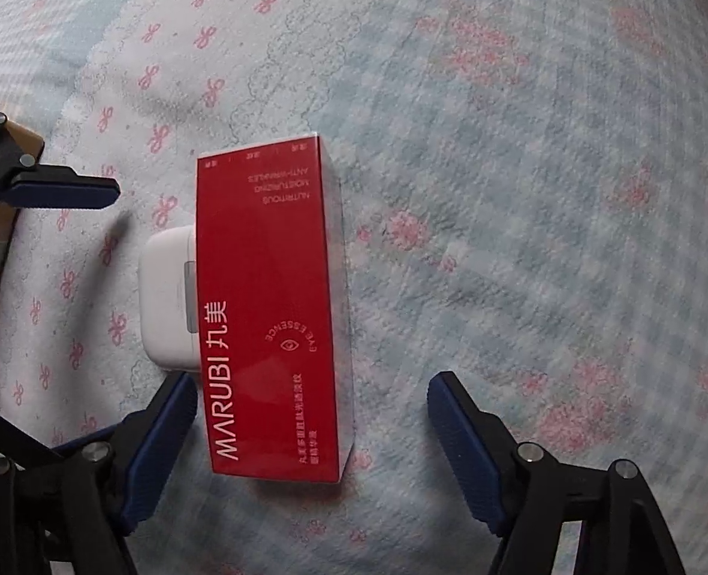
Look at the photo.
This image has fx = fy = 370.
Q1. Quick one: depth of pixel [383, 199]? Report lengths in millimeters. Reply in plain English.
A1. The camera's distance to pixel [383, 199] comes out to 140 millimetres.

Q2. How far from the camera would you say pixel [566, 363] is? Report lengths in millimeters. Reply in plain English.
A2. Judging by eye, pixel [566, 363] is 127 millimetres from the camera.

Q3. Give the depth of pixel [270, 347] relative to the camera. Report lengths in millimeters. Reply in plain English.
A3. The estimated depth of pixel [270, 347] from the camera is 105 millimetres.

Q4. Which is the more faraway one, pixel [537, 361] or pixel [533, 477]? Reply in plain English.
A4. For pixel [537, 361] versus pixel [533, 477], the deeper object is pixel [537, 361].

Q5. How far does the camera sit from pixel [606, 269]? Report lengths in millimeters. Reply in plain English.
A5. The image puts pixel [606, 269] at a depth of 128 millimetres.

